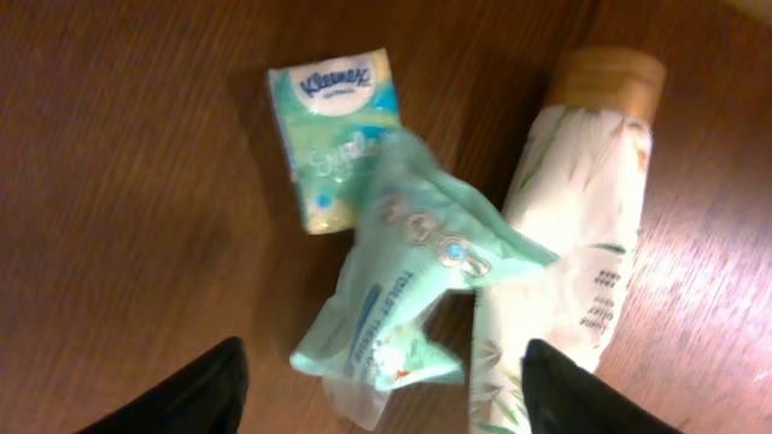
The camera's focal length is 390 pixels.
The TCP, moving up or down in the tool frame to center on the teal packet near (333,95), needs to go 4.7 cm up.
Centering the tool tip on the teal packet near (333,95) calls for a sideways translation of 2.3 cm to the left.
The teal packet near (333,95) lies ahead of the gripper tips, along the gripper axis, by 11.3 cm.
